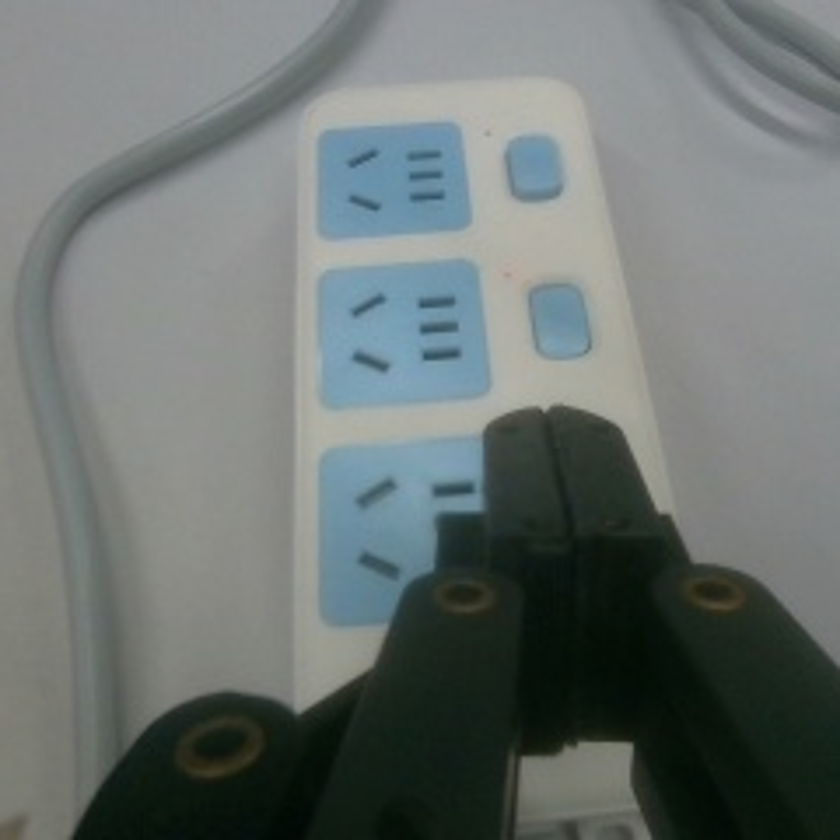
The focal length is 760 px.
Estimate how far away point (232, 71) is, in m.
0.230
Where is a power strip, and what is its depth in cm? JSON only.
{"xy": [467, 323], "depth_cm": 15.7}
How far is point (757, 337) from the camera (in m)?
0.190
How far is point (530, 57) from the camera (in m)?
0.234
